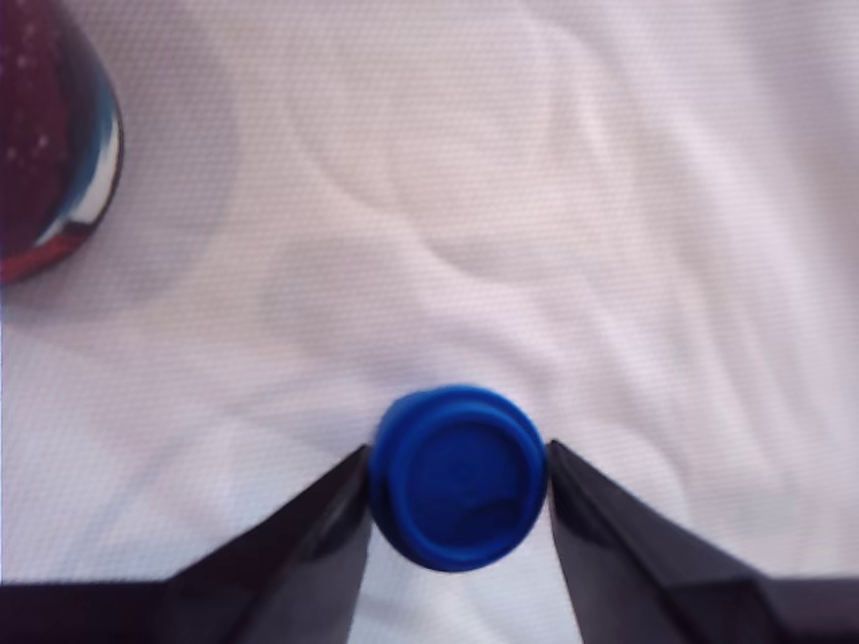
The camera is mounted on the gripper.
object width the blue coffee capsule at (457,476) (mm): 32
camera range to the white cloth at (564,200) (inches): 7
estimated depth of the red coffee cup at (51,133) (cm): 10
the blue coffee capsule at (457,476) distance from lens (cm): 11
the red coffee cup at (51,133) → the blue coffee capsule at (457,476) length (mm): 88
